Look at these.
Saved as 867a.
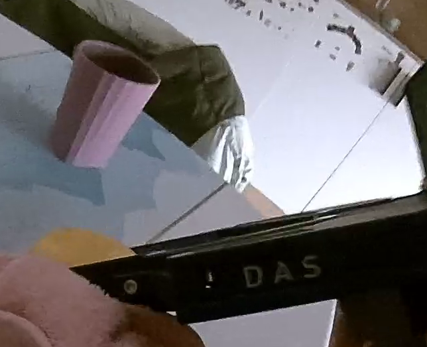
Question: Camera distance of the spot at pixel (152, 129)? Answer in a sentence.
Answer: In camera coordinates, the spot at pixel (152, 129) has a depth of 0.599 meters.

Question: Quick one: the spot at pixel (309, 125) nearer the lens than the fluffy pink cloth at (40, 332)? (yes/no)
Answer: no

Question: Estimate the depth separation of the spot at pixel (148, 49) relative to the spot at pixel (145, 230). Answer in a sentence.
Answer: The spot at pixel (148, 49) is more remote from the camera than the spot at pixel (145, 230) by 0.388 meters.

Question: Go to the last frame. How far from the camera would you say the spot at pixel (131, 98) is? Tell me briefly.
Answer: The depth of the spot at pixel (131, 98) is 0.418 meters.

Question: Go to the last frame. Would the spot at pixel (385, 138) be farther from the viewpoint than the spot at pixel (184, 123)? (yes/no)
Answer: yes

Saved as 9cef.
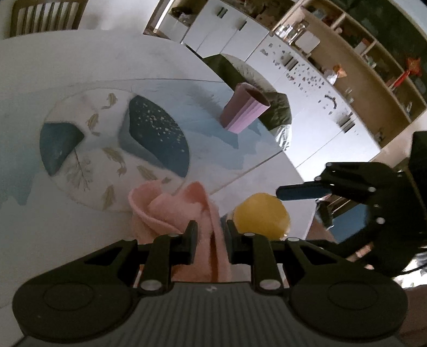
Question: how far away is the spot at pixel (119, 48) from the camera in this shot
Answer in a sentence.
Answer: The range from the camera to the spot at pixel (119, 48) is 0.425 meters.

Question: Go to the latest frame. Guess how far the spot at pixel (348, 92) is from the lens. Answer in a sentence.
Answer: The camera sees the spot at pixel (348, 92) at a depth of 1.664 meters.

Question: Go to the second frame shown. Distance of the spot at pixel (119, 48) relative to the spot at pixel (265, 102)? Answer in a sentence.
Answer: The real-world distance between the spot at pixel (265, 102) and the spot at pixel (119, 48) is approximately 0.409 meters.

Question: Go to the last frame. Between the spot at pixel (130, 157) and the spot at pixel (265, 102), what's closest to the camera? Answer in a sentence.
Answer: Comparing how far the spot at pixel (130, 157) and the spot at pixel (265, 102) are from the camera, the nearer is the spot at pixel (130, 157).

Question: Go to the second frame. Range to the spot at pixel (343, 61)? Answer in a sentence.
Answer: The spot at pixel (343, 61) has a depth from the camera of 1.570 meters.

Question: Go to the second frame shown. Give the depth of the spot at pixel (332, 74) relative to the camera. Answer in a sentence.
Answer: The camera is separated from the spot at pixel (332, 74) by 1.620 meters.

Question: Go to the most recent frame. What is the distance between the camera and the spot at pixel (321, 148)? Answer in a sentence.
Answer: Measured from the camera, the spot at pixel (321, 148) is 1.841 meters away.

